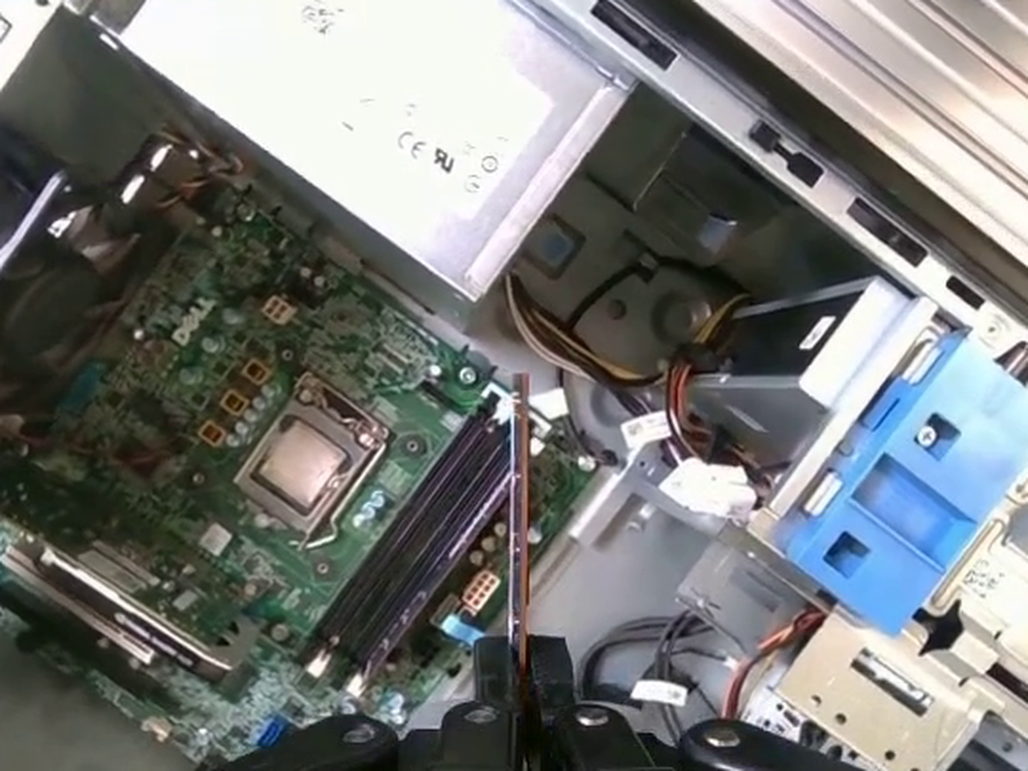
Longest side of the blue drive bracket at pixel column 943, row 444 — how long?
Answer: I'd say 3.2 in.
